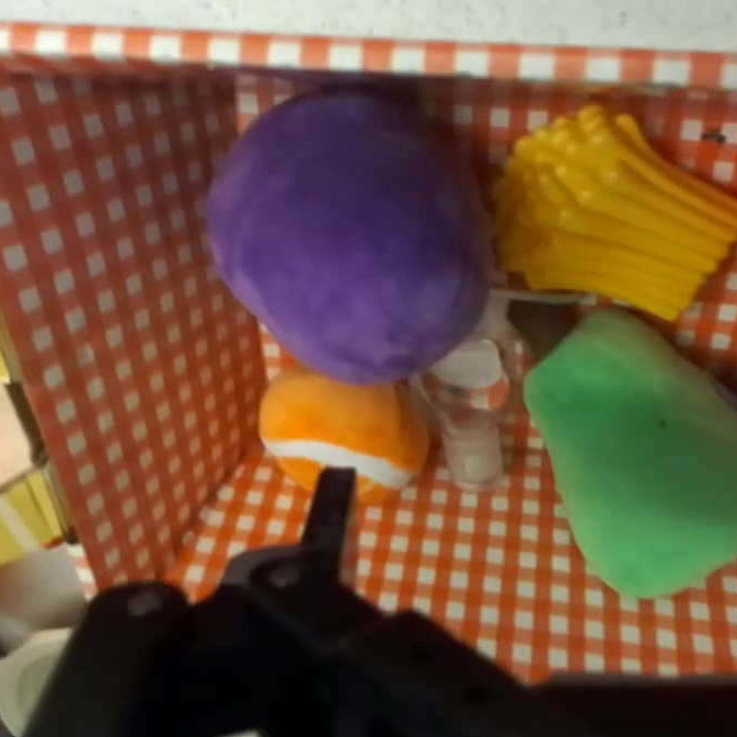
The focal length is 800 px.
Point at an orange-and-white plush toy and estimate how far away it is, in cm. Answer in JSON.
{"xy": [343, 432], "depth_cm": 25.3}
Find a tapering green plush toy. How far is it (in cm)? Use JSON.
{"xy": [655, 460], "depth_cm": 21.9}
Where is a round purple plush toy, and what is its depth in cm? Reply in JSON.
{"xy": [355, 235], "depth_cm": 17.3}
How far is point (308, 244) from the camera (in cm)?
17.2
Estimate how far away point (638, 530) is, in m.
0.225
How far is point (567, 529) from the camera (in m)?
0.269
